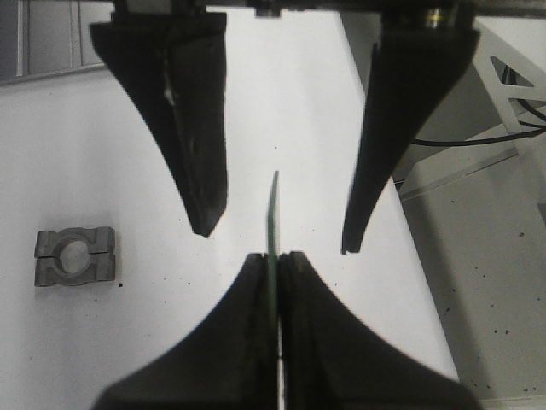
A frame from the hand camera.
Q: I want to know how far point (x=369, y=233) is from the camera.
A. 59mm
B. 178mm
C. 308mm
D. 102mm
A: C. 308mm
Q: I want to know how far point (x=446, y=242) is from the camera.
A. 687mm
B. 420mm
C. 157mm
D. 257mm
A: A. 687mm
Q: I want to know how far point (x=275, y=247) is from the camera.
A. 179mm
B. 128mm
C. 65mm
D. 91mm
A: B. 128mm
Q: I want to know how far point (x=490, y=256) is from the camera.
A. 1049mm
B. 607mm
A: B. 607mm
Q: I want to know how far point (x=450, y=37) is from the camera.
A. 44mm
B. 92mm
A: B. 92mm
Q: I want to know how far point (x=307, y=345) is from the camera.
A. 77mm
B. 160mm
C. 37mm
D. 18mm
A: A. 77mm
